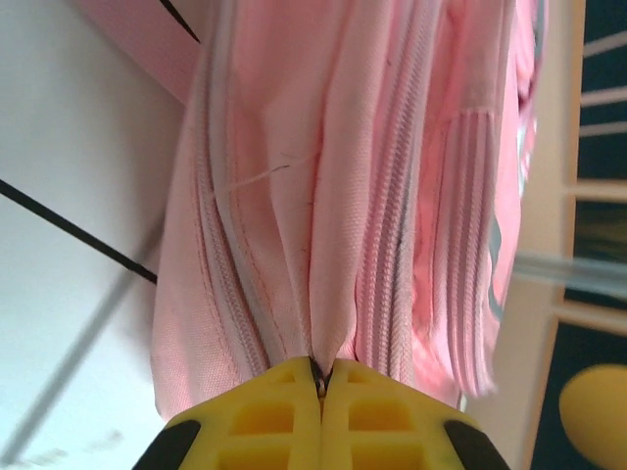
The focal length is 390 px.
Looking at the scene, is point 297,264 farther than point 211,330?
No

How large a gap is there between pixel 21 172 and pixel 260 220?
0.086 metres

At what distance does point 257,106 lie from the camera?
5.17 inches

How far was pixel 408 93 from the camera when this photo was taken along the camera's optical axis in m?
0.109

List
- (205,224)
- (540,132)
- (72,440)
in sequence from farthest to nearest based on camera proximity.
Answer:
(540,132) > (72,440) > (205,224)

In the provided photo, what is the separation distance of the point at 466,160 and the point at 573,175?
56.4 centimetres

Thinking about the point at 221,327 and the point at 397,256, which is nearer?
the point at 397,256

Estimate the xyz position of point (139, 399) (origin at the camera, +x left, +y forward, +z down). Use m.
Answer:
(0.081, 0.180, 0.076)

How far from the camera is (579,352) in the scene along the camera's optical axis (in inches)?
28.74

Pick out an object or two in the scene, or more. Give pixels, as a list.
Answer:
- bag (323, 176)

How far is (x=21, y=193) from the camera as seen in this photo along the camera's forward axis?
0.438 feet

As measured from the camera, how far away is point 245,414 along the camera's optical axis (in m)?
0.069

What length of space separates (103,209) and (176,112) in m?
0.055

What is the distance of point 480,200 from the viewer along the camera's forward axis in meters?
0.154

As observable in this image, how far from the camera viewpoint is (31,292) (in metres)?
0.140

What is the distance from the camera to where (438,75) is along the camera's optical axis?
158 millimetres

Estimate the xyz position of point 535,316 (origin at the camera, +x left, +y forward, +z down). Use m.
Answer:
(-0.463, 0.796, 0.165)

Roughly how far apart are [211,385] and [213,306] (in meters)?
0.030
